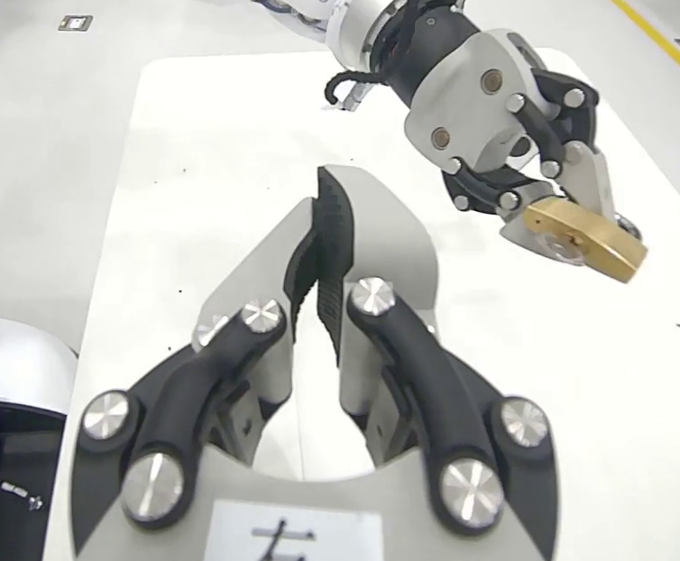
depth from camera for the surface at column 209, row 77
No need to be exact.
That's 51 cm.
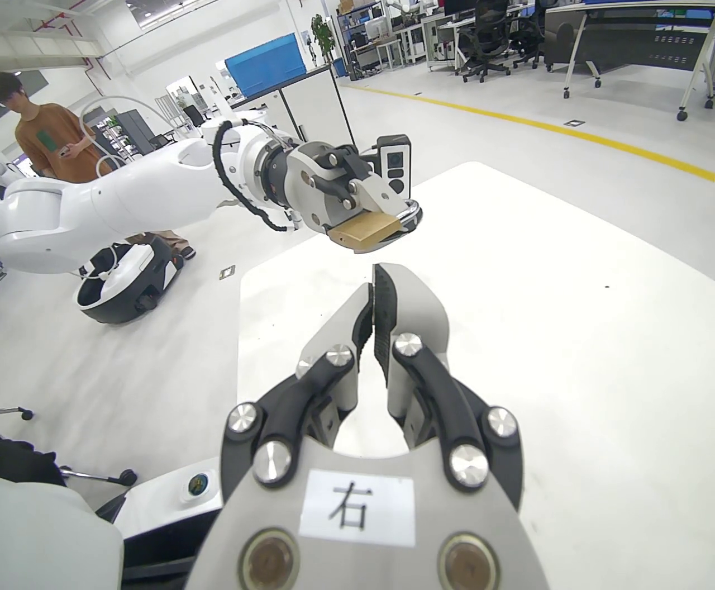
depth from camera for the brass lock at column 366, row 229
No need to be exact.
That's 19 cm.
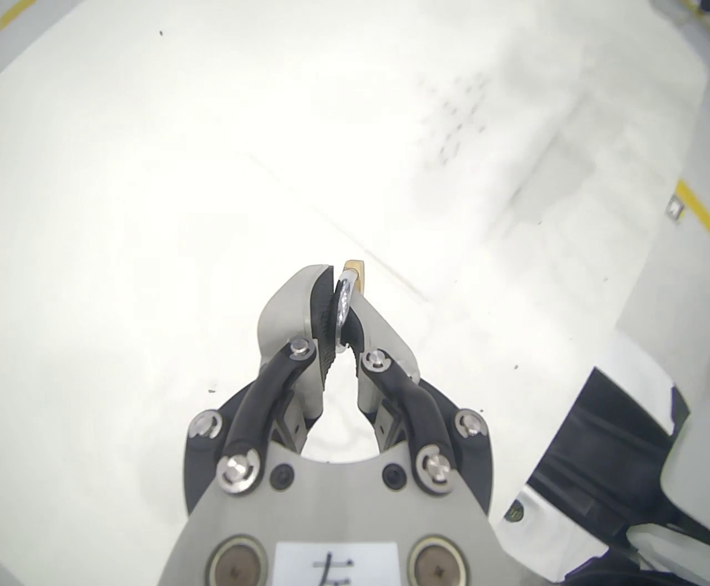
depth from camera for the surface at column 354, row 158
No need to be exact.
That's 22 cm.
